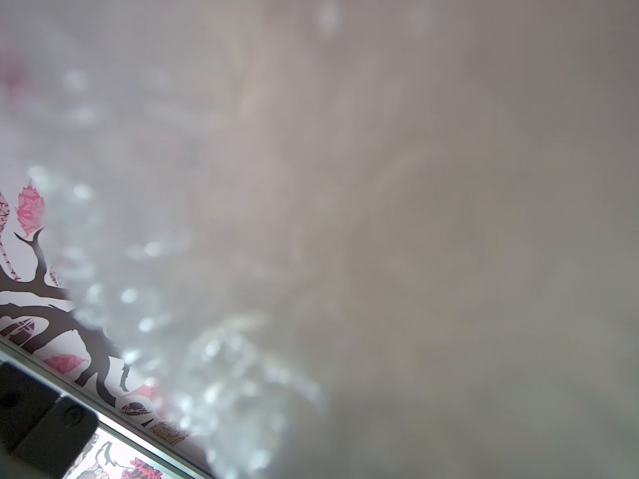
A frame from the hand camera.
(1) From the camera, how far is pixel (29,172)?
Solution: Roughly 0.409 metres
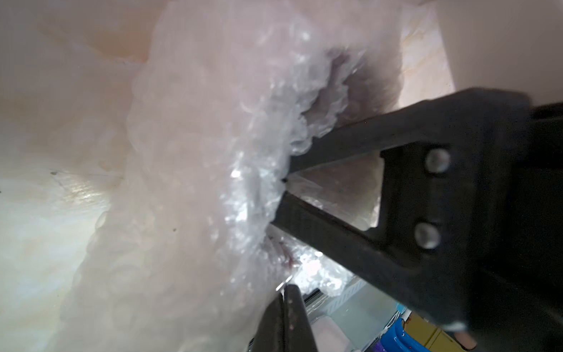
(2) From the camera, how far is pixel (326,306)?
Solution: Roughly 0.373 metres
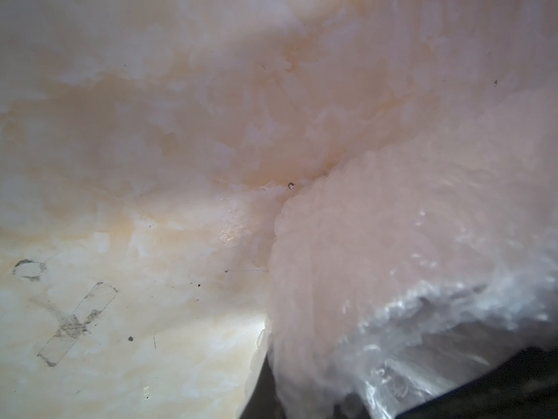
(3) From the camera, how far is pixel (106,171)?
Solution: Roughly 0.121 metres
